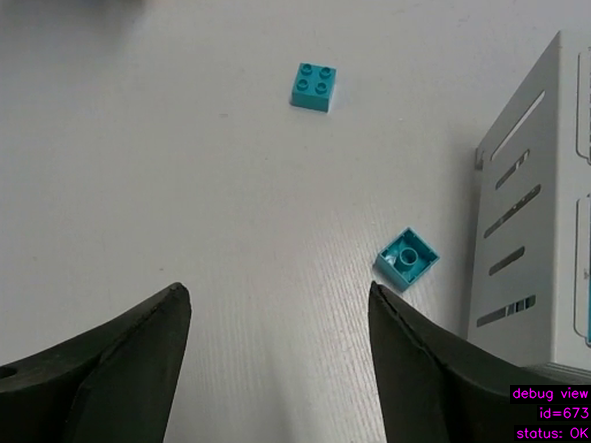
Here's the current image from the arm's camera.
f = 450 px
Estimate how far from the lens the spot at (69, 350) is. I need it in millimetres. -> 89
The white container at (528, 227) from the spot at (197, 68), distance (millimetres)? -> 311
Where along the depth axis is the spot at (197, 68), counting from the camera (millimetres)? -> 418
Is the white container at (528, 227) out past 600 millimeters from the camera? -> no
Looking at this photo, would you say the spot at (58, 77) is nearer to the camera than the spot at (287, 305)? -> no
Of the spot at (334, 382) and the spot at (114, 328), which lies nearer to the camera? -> spot at (114, 328)
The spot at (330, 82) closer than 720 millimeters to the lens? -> yes
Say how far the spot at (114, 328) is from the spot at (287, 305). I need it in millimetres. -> 238
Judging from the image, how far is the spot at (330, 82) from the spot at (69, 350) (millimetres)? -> 336
